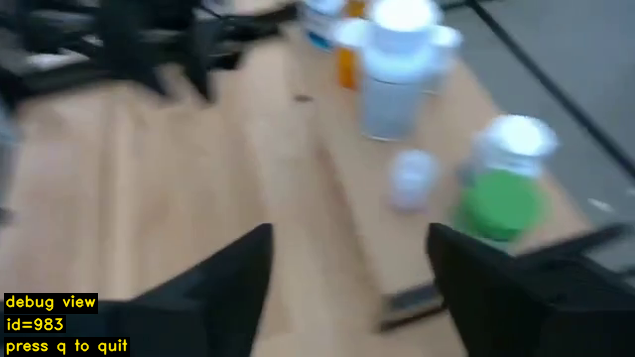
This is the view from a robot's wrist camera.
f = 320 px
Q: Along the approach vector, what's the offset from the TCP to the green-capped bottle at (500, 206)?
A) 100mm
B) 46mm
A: A
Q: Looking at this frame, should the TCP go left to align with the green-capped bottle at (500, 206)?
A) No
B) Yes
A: A
